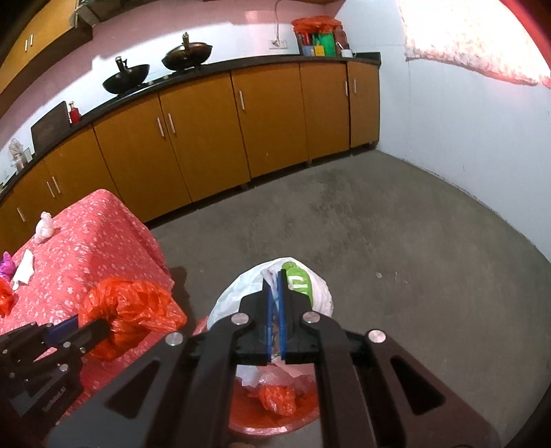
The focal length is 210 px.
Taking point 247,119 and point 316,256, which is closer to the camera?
point 316,256

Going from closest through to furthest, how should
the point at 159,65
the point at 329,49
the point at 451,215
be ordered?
the point at 451,215 < the point at 159,65 < the point at 329,49

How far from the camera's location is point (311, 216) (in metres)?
1.030

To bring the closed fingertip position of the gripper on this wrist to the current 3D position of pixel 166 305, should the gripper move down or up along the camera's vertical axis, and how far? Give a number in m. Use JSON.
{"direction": "down", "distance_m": 0.026}

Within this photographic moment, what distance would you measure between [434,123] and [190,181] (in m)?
1.637

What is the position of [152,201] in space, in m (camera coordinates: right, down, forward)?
(-0.686, -0.132, 1.051)

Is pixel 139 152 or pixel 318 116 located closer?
pixel 139 152

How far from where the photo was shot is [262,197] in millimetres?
1226

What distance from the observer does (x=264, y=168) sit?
128.1cm

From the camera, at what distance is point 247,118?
1.055 metres

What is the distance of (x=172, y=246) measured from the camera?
1.007m

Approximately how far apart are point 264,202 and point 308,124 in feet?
1.918

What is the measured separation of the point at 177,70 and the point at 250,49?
26.25 inches

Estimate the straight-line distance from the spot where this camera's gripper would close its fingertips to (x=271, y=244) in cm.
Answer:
79.5

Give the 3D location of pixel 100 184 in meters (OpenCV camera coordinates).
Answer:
(-0.936, -0.218, 0.835)

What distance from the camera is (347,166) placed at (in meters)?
1.405

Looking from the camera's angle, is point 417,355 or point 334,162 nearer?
point 417,355

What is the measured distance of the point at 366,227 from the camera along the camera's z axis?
35.78 inches

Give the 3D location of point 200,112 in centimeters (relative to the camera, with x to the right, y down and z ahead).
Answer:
(-37.5, -57.3, 92.8)

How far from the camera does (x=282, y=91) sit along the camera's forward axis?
1.044 metres

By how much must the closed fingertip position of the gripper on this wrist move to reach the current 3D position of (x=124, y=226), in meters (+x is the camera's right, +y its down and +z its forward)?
(-0.414, -0.033, 0.347)

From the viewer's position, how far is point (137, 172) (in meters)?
0.928

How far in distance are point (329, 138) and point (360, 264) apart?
3.173 ft

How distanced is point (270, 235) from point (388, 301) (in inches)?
22.82

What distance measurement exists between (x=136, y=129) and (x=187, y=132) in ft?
0.914

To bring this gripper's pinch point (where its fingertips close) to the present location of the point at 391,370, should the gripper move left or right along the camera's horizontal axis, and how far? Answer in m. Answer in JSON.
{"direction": "right", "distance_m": 0.038}

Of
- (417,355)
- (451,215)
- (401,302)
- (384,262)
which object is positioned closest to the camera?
(417,355)
